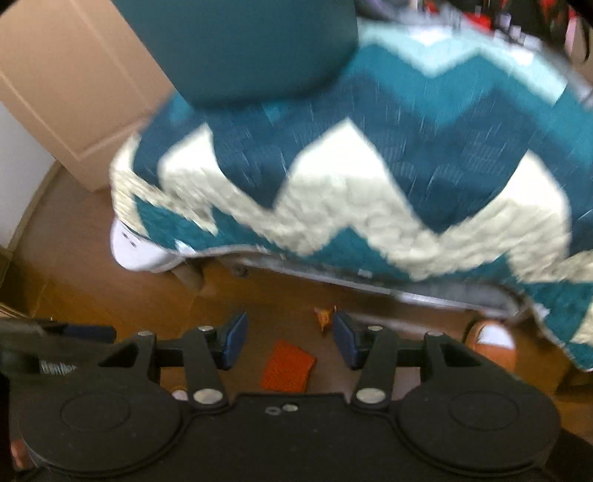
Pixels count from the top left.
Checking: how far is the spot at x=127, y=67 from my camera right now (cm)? 54 centimetres
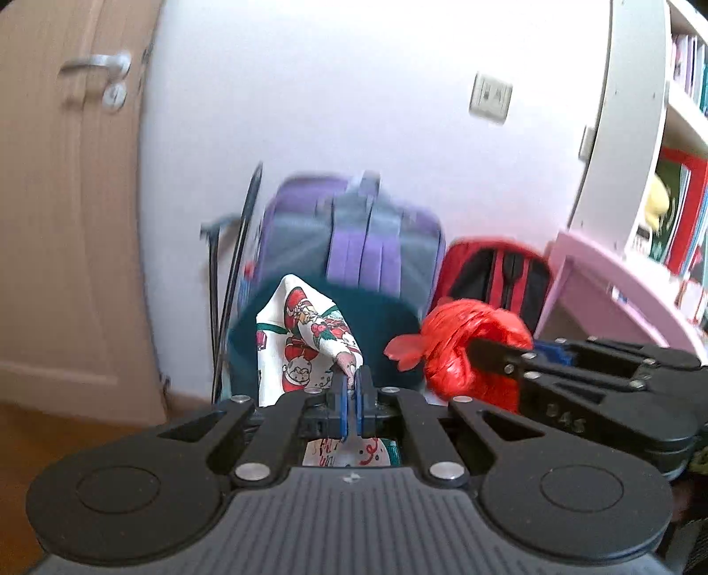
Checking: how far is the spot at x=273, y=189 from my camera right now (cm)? 63 centimetres
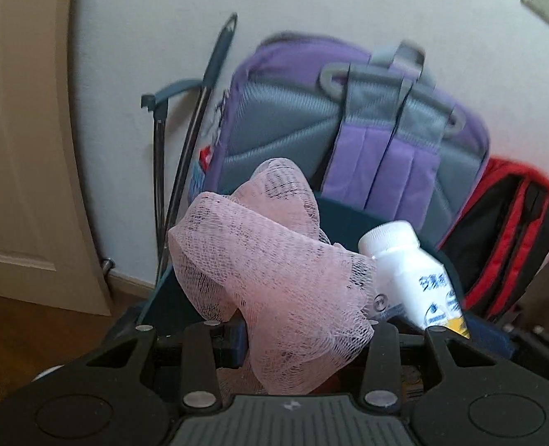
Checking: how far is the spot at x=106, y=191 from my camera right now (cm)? 60 centimetres
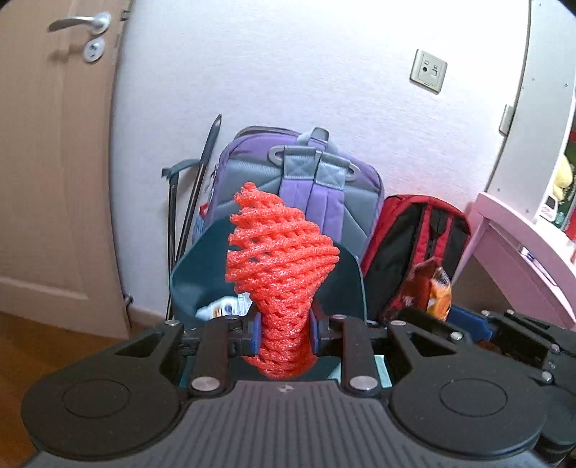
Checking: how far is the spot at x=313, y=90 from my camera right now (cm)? 50 centimetres
